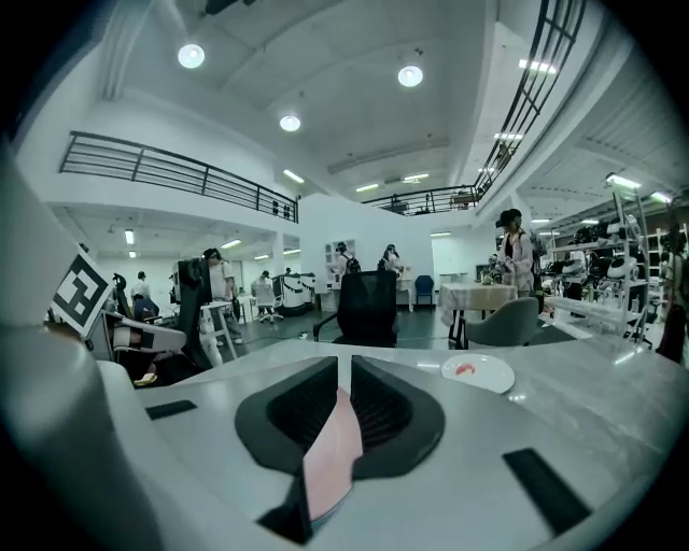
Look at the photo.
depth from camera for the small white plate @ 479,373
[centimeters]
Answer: Around 24.2 cm
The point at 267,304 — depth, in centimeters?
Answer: Around 318.1 cm
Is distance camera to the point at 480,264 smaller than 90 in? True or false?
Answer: False
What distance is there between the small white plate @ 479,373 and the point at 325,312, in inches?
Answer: Around 148.9 in
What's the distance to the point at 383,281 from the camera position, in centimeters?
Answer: Around 122.8 cm
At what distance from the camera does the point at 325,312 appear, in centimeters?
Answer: Around 388.9 cm
